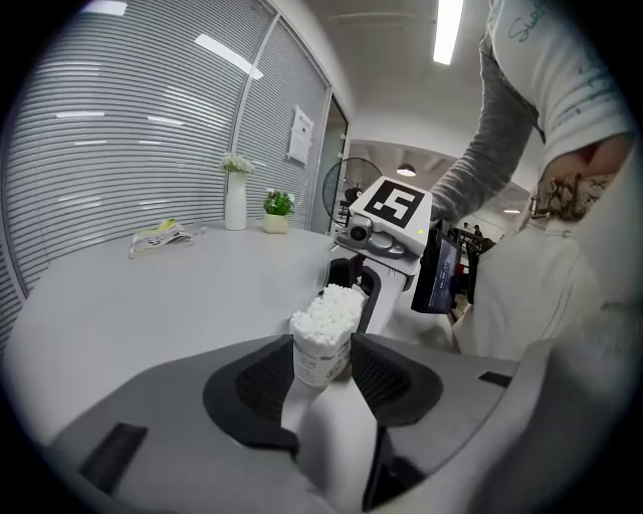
depth separation the container seen at <323, 349> to the spot at pixel <195, 210>: 55.0 cm
closer one (the spot at pixel <196, 347>, the spot at pixel <297, 166>): the spot at pixel <196, 347>
distance camera to the spot at pixel <243, 288>: 23.5 cm
closer one (the spot at pixel <249, 226>, the spot at pixel <447, 292>): the spot at pixel <447, 292>
